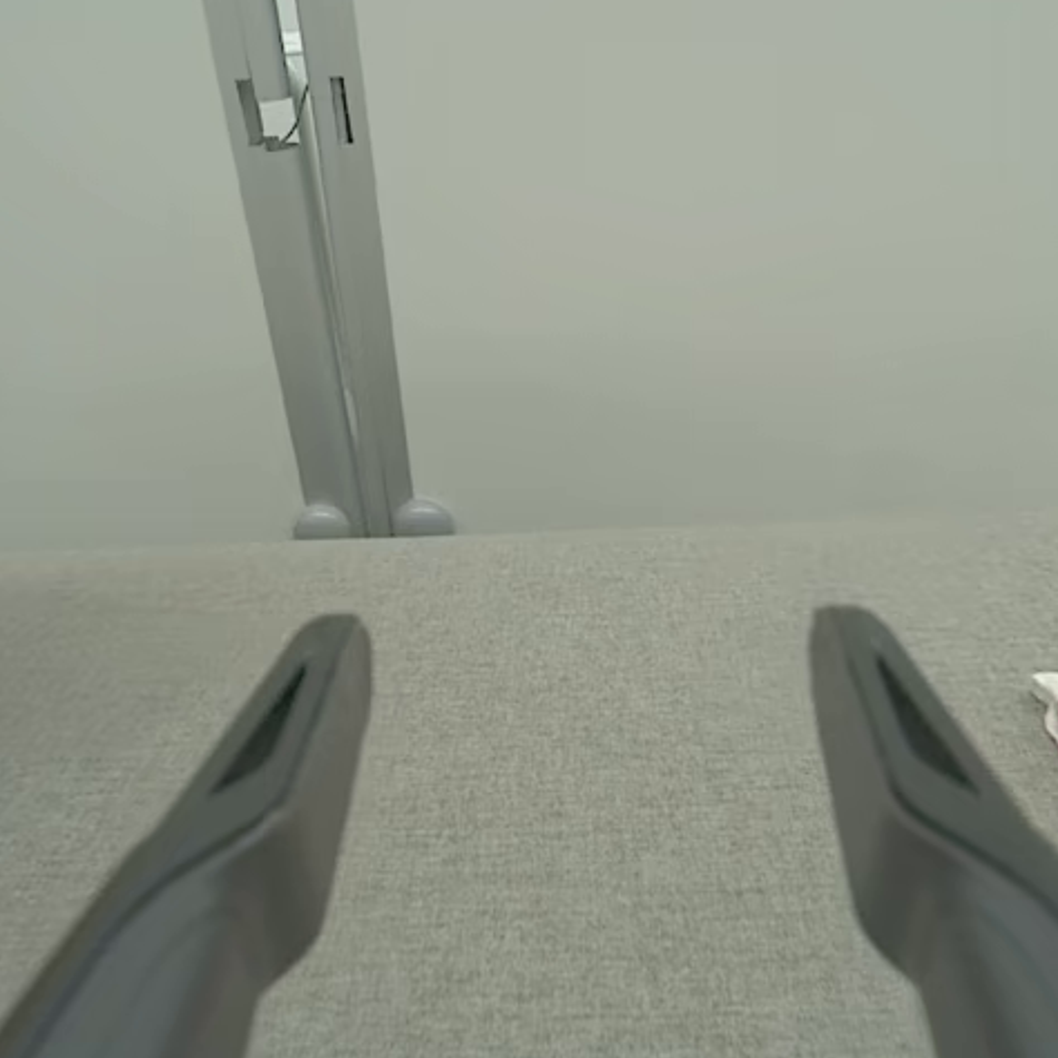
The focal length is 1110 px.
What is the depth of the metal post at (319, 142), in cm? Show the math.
Actual size: about 7.9 cm
Edge pixels: (233, 157), (368, 134)
Apparent size = sqrt((368 - 233)^2 + (157 - 134)^2) = 137 px
Depth = focal length * actual size / apparent size = 1110 * 7.9 / 137 = 64.0 cm
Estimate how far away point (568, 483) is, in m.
0.722
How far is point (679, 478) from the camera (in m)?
0.715
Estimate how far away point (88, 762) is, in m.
0.304
